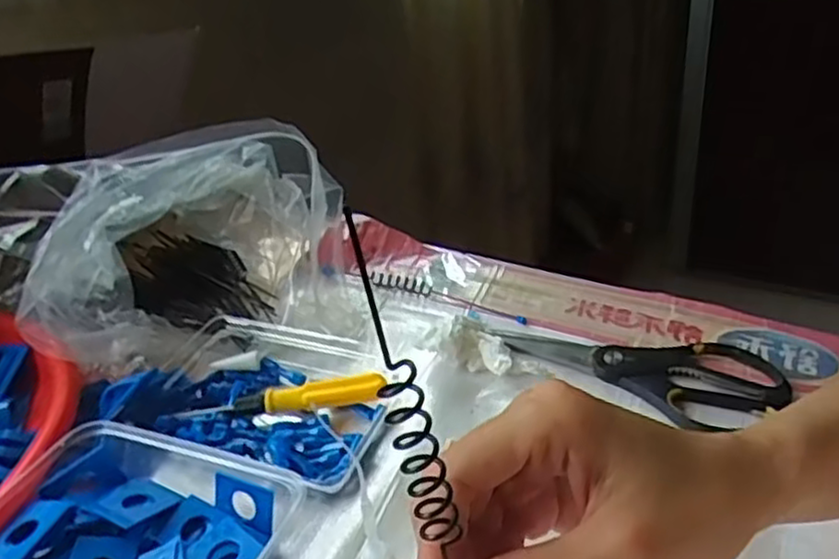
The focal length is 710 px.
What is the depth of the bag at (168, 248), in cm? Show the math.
Opposite edges: (18, 322), (360, 322)
Physical size across the view ~ 27.3 cm
Apparent size = 360 - 18 = 342 px
Distance = focal length * physical size / apparent size = 710 * 27.3 / 342 = 56.7 cm
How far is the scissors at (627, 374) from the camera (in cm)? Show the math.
Opposite edges: (511, 350), (777, 368)
Physical size across the view ~ 18.9 cm
Apparent size = sqrt((777 - 511)**2 + (368 - 350)**2) = 267 px
Distance = focal length * physical size / apparent size = 710 * 18.9 / 267 = 50.3 cm
